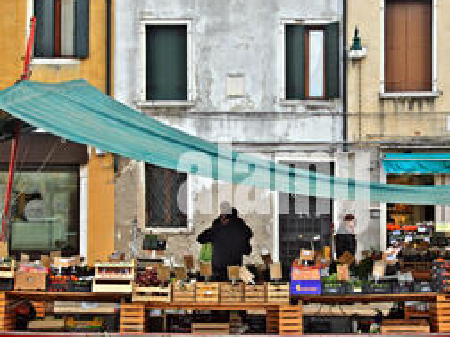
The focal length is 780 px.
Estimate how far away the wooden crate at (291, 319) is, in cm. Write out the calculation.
Endpoints: (290, 304), (290, 335)
Real size ≈ 33.2 cm
Size in pixels = 335 - 304 = 31 px
Depth = focal length · real size / size in pixels = 780 · 33.2 / 31 = 835.4 cm
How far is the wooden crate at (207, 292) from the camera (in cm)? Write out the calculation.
Endpoints: (195, 292), (219, 292)
Real size ≈ 25.9 cm
Size in pixels = 219 - 195 = 24 px
Depth = focal length · real size / size in pixels = 780 · 25.9 / 24 = 841.8 cm
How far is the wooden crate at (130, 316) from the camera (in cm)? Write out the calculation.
Endpoints: (132, 303), (132, 333)
Real size ≈ 32.6 cm
Size in pixels = 333 - 303 = 30 px
Depth = focal length · real size / size in pixels = 780 · 32.6 / 30 = 847.6 cm
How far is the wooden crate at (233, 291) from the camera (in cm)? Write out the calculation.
Endpoints: (220, 292), (243, 292)
Real size ≈ 25.2 cm
Size in pixels = 243 - 220 = 23 px
Depth = focal length · real size / size in pixels = 780 · 25.2 / 23 = 854.6 cm
